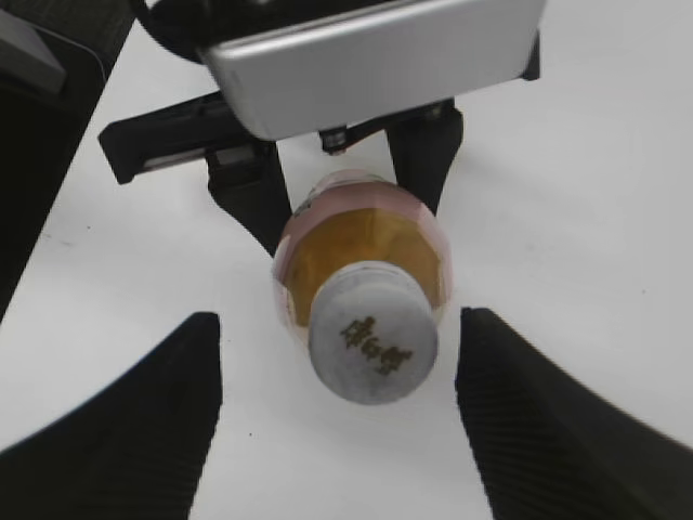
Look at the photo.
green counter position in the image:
not in frame
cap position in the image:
374,336
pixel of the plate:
not in view
